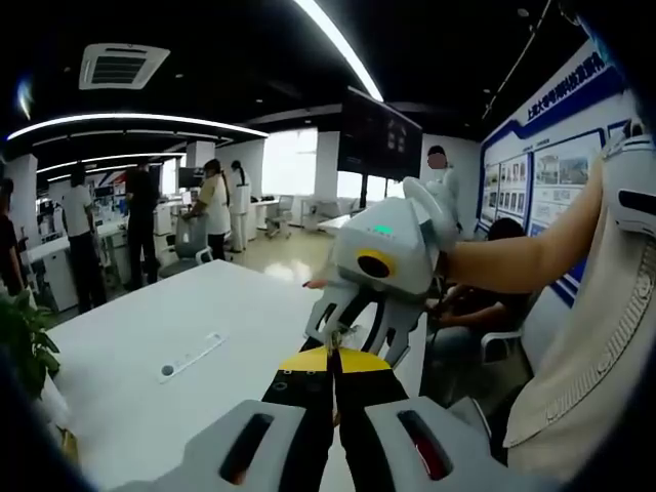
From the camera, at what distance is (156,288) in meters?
0.785

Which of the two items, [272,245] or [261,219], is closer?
[272,245]

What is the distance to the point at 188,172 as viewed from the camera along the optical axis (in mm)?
2903

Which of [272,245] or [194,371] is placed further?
[272,245]

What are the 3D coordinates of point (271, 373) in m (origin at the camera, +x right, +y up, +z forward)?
(-0.159, -0.334, 0.483)

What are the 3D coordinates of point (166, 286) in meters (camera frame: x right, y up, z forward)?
(-0.808, -0.197, 0.822)

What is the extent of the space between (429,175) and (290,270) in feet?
11.284

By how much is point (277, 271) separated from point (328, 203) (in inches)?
92.57

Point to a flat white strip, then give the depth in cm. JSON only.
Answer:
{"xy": [193, 356], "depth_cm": 47.8}

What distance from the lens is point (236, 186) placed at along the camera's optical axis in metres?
3.393

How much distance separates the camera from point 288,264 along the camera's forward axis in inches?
132.87

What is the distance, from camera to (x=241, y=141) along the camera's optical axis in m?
5.676

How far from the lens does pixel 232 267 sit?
1.142 metres

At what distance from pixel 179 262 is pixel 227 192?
37.97 inches

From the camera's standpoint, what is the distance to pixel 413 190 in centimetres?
14.7

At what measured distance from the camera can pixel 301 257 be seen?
3.721 meters

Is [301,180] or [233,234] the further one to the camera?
[301,180]

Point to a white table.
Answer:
(154, 410)

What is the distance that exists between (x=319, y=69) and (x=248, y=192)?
2.433m
